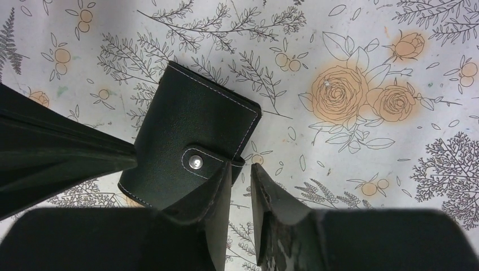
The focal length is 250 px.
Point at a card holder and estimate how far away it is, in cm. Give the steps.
Location: (201, 118)
Edges: (141, 126), (241, 167)
Apparent span = √((241 − 141)² + (167 − 126)²) = 108 px
Physical span ≈ 8.0 cm
Depth = focal length × physical span ÷ apparent span = 250 × 8.0 ÷ 108 = 18.5 cm
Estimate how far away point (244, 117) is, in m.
0.166
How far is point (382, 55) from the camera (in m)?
0.170
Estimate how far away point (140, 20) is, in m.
0.179
